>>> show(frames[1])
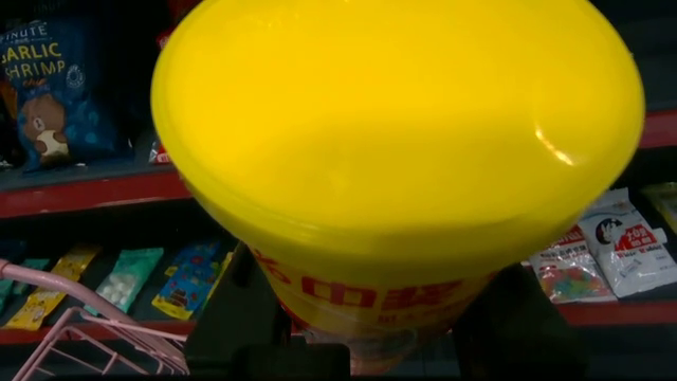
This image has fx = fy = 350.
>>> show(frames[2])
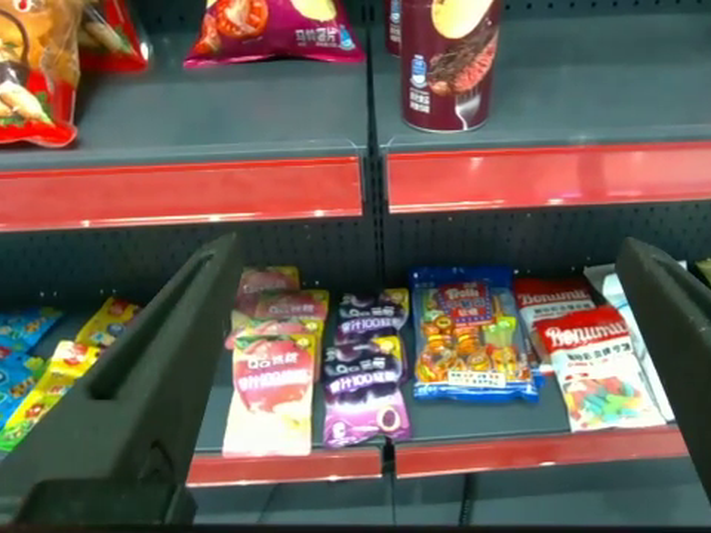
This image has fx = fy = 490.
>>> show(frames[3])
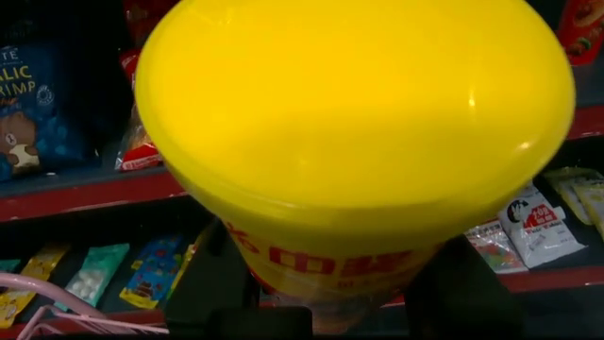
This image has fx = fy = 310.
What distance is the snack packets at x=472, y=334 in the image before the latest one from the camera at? 67.3 cm
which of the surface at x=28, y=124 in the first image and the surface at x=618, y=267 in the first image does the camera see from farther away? the surface at x=618, y=267 in the first image
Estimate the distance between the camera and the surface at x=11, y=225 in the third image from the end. 103.3 cm
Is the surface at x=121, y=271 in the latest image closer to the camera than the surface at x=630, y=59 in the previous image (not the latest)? no
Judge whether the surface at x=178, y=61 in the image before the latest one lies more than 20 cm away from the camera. yes
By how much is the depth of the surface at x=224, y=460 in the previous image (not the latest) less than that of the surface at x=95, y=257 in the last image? 31.9 cm
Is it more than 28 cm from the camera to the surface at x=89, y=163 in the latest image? yes
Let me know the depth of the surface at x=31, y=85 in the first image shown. 55.0 cm
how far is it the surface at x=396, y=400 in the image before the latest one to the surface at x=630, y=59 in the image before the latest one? 46.4 cm
